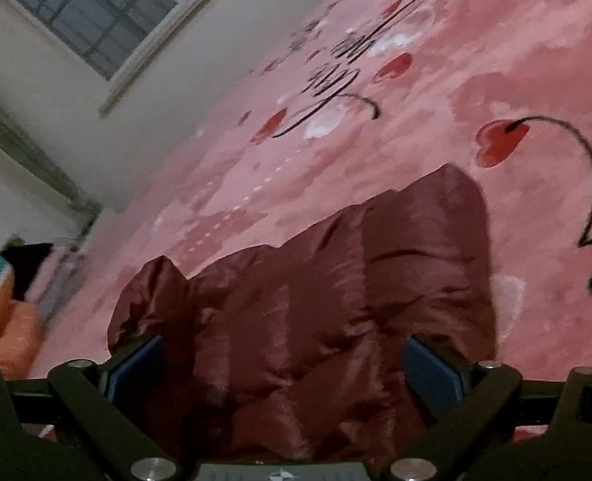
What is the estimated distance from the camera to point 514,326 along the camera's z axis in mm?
143

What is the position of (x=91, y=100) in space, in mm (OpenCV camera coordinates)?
(-1231, -844, 2400)

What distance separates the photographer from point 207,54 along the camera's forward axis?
2.30 m

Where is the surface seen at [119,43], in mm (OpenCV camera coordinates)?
(-1057, -1179, 2352)

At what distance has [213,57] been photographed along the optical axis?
90.74 inches

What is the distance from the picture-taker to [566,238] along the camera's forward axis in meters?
0.15

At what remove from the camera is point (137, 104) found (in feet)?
7.91

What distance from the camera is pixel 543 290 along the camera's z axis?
14.2 centimetres

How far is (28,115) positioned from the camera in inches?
94.72

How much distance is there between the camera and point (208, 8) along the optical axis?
217.7cm

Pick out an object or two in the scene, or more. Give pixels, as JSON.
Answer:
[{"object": "jacket", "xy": [310, 308]}]
